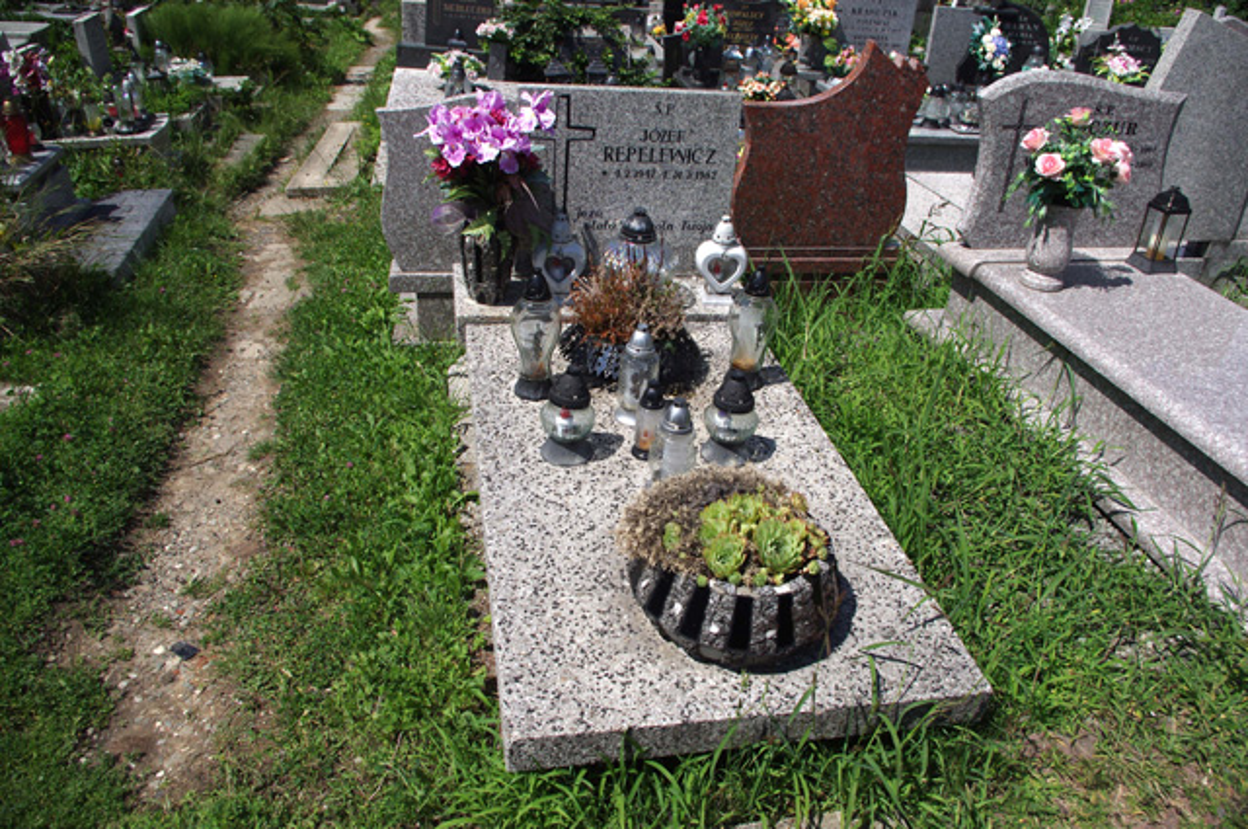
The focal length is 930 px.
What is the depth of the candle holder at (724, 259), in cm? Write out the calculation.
Opposite edges: (724, 214), (724, 295)
True span ≈ 23.8 cm
Span in pixels = 295 − 214 = 81 px
Distance from the camera = focal length × true span / span in pixels = 930 × 23.8 / 81 = 273.3 cm
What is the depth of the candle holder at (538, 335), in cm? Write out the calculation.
Opposite edges: (536, 270), (536, 400)
True span ≈ 32.7 cm
Span in pixels = 400 − 270 = 130 px
Distance from the camera = focal length × true span / span in pixels = 930 × 32.7 / 130 = 233.9 cm
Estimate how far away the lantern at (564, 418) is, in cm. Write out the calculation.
Opposite edges: (568, 370), (567, 466)
True span ≈ 21.4 cm
Span in pixels = √((568 − 567)² + (466 − 370)²) = 96 px
Distance from the camera = focal length × true span / span in pixels = 930 × 21.4 / 96 = 207.3 cm
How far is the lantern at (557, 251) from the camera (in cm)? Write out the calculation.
Opposite edges: (558, 211), (562, 299)
True span ≈ 28.5 cm
Span in pixels = √((562 − 558)² + (299 − 211)²) = 88 px
Distance from the camera = focal length × true span / span in pixels = 930 × 28.5 / 88 = 301.2 cm
